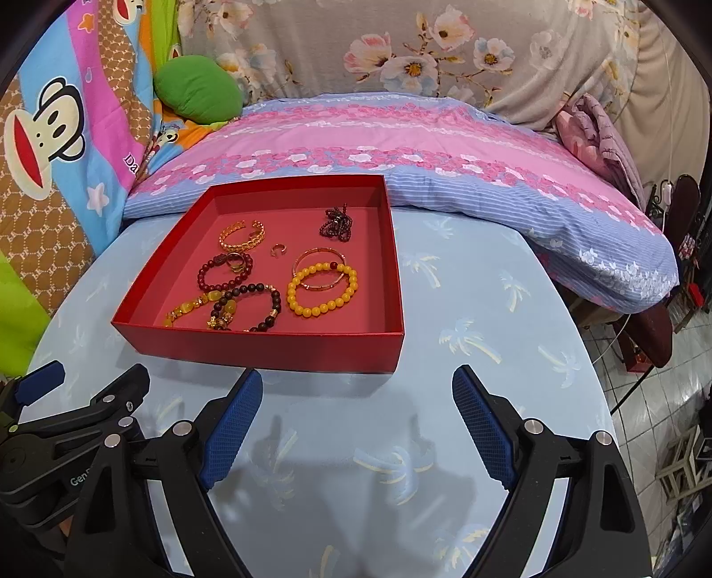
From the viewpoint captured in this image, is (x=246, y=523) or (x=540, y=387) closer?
(x=246, y=523)

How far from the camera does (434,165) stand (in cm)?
39.9

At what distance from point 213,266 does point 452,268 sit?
0.261 meters

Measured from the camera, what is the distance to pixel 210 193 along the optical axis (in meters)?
0.323

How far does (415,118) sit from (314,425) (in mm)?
803

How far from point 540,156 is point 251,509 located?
0.888m

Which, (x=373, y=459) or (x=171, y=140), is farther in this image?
(x=171, y=140)

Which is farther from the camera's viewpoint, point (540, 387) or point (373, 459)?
point (540, 387)

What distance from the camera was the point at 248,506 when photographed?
0.428ft

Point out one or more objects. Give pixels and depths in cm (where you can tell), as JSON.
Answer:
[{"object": "orange bead bracelet", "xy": [321, 289]}, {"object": "tiled floor", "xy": [645, 391]}, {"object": "dark bead bracelet", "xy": [249, 306]}, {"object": "shallow red box", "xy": [276, 347], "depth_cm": 17.1}]

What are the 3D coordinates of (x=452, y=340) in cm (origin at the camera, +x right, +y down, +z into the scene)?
(7.8, 3.4, 21.6)

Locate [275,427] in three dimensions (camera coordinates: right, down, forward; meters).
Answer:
(-0.057, 0.088, 0.170)

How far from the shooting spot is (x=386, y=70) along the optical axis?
766 millimetres

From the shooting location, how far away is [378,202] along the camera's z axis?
0.347 meters

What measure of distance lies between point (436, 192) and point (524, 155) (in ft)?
1.383

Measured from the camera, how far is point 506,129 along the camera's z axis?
728 mm

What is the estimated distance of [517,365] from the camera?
7.74 inches

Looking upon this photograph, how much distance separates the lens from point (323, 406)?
0.595ft
